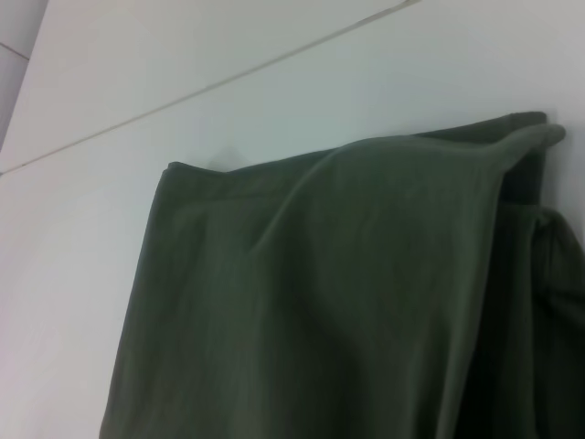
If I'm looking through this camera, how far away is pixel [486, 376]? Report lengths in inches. 8 in.
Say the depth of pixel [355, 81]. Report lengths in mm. 332 mm.
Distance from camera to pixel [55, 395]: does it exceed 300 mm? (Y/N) Y.
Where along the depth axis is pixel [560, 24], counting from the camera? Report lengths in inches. 10 in.
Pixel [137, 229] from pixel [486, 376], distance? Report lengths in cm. 31 cm.
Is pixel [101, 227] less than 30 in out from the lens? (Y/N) Y.
